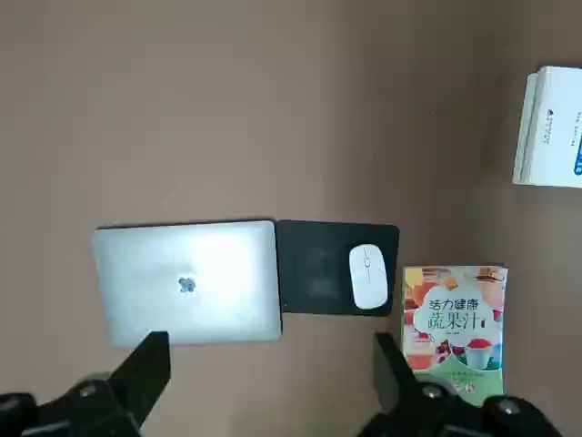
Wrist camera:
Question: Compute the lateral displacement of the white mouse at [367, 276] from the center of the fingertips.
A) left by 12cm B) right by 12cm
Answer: B

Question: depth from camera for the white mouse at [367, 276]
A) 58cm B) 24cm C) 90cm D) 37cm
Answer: A

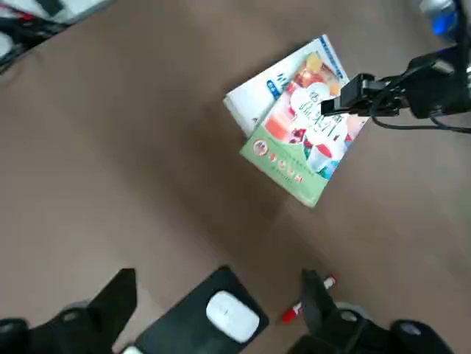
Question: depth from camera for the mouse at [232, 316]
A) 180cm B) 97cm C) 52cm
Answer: C

